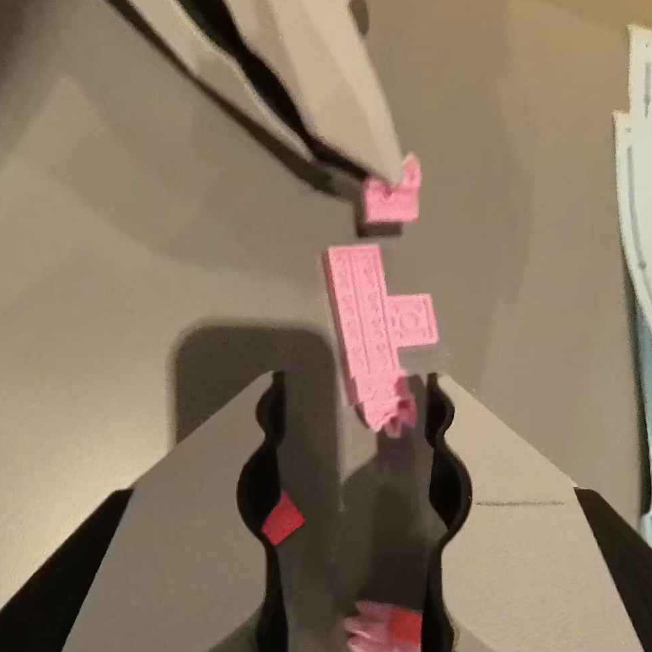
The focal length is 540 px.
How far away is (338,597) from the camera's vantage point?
0.150 meters

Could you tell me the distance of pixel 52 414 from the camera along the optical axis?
0.149m

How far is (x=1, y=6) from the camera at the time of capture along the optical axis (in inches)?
7.02

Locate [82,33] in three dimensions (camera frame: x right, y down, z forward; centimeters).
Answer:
(-7.0, -8.1, 18.2)

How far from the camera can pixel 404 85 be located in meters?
0.203

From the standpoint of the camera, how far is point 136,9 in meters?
0.188

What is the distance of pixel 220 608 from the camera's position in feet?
0.223

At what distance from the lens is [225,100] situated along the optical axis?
0.186 meters

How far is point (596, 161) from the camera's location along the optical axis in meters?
0.214

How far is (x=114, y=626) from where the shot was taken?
0.066 metres

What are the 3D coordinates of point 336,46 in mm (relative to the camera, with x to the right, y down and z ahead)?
(3, -61, 138)
